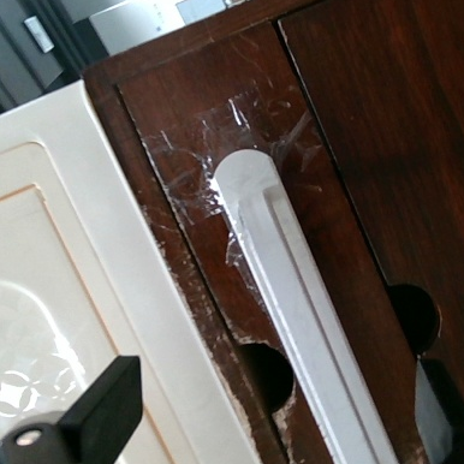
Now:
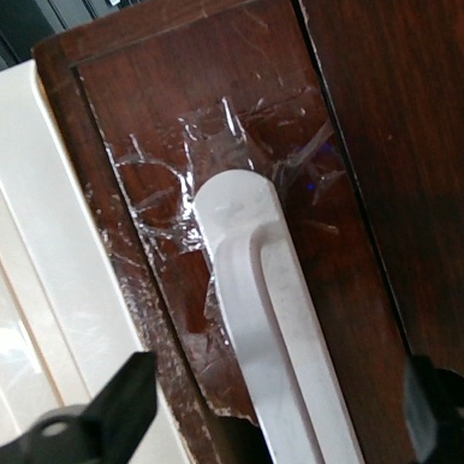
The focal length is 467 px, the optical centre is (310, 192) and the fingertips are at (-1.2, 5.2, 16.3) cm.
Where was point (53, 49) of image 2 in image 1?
[98, 72]
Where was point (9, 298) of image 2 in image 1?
[69, 268]
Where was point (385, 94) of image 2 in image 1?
[346, 88]
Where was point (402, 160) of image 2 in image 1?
[362, 134]
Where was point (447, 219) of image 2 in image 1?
[398, 172]
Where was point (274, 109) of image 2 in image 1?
[267, 105]
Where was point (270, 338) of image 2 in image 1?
[287, 263]
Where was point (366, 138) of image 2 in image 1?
[335, 120]
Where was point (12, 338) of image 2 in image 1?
[73, 300]
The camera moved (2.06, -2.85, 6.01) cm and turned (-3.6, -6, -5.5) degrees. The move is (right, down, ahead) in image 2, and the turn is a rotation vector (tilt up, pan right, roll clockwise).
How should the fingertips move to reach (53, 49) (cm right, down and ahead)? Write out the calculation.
Match in image 1: (98, 72)
Lens distortion: small
Corrected for the turn = (98, 72) rotated by (3.6, 6, 5.5) degrees = (164, 28)
Parallax in x = 164 - 53 = 111 px
Pixels from centre = 164 - 310 = -146 px
Depth = (focal length * move right - pixels from centre * move ahead) / parallax = (467 * 2.06 - (-146) * 6.01) / 111 = (962.02 - (-877.46)) / 111 = 1839.48 / 111 = 16.6 cm
Right of the camera = (x - centre x) * depth / focal length = (53 - 310) * 16.6 / 467 = -9.1 cm
Down from the camera = (y - centre y) * depth / focal length = (49 - 192) * 16.6 / 467 = -5.1 cm
From the fingertips = (right, down, depth) - fingertips = (-9.1, -5.1, 16.6) - (-1.2, 5.2, 16.3) = (-7.9, -10.3, 0.3) cm
Between the fingers? no
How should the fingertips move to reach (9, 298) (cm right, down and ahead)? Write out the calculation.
Match in image 1: (69, 268)
Lens distortion: small
Corrected for the turn = (69, 268) rotated by (3.6, 6, 5.5) degrees = (125, 215)
Parallax in x = 125 - 9 = 116 px
Pixels from centre = 125 - 310 = -185 px
Depth = (focal length * move right - pixels from centre * move ahead) / parallax = (467 * 2.06 - (-185) * 6.01) / 116 = (962.02 - (-1111.85)) / 116 = 2073.87 / 116 = 17.9 cm
Right of the camera = (x - centre x) * depth / focal length = (9 - 310) * 17.9 / 467 = -11.5 cm
Down from the camera = (y - centre y) * depth / focal length = (298 - 192) * 17.9 / 467 = 4.1 cm
From the fingertips = (right, down, depth) - fingertips = (-11.5, 4.1, 17.9) - (-1.2, 5.2, 16.3) = (-10.3, -1.1, 1.6) cm
Between the fingers? no
